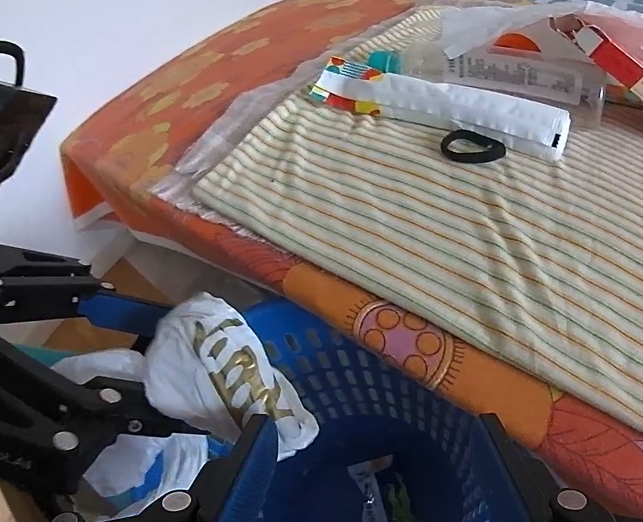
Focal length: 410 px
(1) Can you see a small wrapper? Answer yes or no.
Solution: yes
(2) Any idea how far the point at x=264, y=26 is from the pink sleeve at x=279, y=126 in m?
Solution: I don't see the pink sleeve anywhere in the frame.
